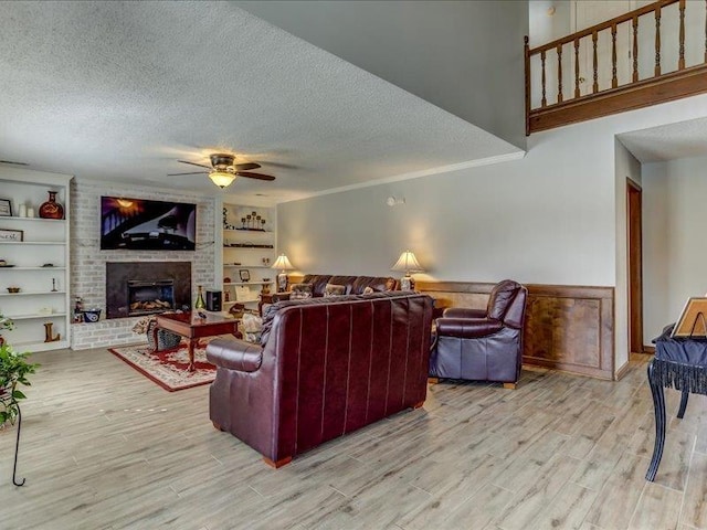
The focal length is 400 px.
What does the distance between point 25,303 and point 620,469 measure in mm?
6918

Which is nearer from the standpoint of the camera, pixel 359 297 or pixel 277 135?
pixel 359 297

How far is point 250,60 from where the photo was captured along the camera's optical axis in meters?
2.49

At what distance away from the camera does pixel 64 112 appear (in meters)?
3.29

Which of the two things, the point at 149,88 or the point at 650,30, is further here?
the point at 650,30

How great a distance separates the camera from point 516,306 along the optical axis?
3713mm

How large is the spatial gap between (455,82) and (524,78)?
1.70 metres

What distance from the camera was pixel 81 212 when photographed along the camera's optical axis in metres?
5.96

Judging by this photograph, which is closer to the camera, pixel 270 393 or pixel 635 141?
pixel 270 393

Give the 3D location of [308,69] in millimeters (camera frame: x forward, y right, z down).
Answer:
(2605, -292, -1278)

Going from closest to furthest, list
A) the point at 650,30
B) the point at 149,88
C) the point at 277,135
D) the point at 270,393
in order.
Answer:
the point at 270,393
the point at 149,88
the point at 277,135
the point at 650,30

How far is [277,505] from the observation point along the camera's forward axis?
203 centimetres

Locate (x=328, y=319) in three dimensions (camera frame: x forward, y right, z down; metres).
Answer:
(2.45, -0.15, 0.34)

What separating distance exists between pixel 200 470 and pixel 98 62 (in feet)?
8.41

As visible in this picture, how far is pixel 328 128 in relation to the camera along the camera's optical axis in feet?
12.4

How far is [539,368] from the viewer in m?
4.54

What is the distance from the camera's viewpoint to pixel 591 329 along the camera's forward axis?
4.22m

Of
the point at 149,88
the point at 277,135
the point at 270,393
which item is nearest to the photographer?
the point at 270,393

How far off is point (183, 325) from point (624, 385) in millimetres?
4535

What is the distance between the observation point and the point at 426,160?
509cm

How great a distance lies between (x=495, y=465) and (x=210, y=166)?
178 inches

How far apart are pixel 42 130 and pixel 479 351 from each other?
4623 millimetres

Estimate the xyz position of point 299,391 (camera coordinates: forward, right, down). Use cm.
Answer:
(238, -32, 75)
